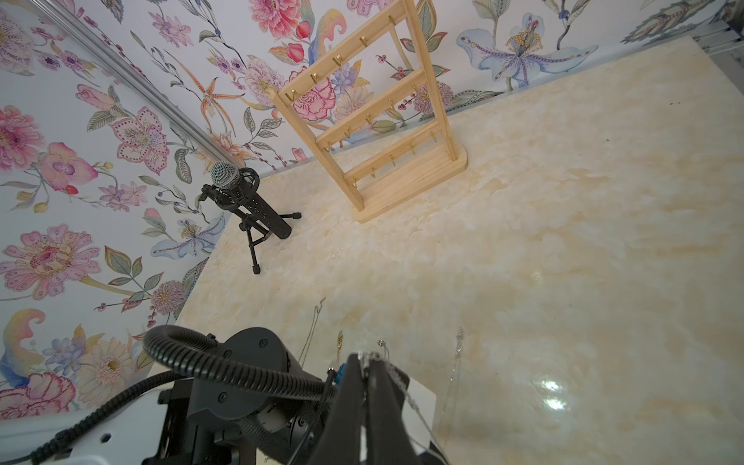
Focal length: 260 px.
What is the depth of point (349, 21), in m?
0.515
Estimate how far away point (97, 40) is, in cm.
65.3
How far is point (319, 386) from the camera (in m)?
0.181
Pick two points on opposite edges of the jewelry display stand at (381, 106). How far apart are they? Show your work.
True size ≈ 27.1 cm
Edges: (338, 44), (436, 184)
Size in pixels = sqrt((436 - 338)^2 + (184 - 44)^2) = 171 px
